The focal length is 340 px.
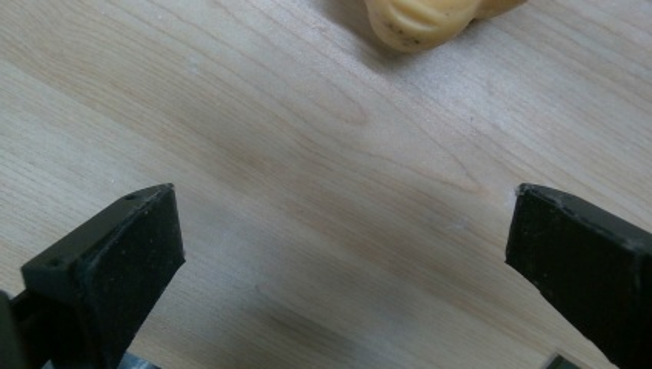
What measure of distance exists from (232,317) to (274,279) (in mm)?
23

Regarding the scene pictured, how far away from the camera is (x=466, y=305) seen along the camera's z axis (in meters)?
0.126

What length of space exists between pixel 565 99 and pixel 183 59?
130mm

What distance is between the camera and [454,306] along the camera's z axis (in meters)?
0.126

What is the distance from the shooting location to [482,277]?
0.406ft

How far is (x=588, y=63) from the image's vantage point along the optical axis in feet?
0.365

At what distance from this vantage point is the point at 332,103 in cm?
11.4

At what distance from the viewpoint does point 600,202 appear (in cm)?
11.8

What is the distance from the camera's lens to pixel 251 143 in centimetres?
11.7

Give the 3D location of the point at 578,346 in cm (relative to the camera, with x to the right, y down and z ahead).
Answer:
(9.7, 6.2, 12.7)

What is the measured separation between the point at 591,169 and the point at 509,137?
0.032 meters

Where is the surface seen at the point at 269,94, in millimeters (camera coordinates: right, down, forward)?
(-19, -31, 114)

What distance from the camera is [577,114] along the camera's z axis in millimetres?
114

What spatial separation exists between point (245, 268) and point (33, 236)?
0.080 metres
